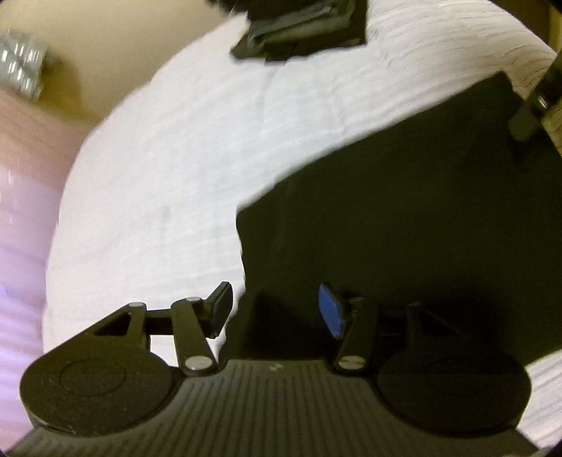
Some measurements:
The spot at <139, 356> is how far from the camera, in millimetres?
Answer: ~58 mm
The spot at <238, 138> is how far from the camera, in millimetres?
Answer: ~400 mm
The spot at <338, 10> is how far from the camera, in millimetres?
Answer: ~324 mm
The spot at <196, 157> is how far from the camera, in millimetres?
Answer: ~434 mm
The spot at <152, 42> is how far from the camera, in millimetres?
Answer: ~1202 mm
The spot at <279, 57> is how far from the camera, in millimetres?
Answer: ~413 mm
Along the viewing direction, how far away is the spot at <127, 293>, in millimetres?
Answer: ~406 mm
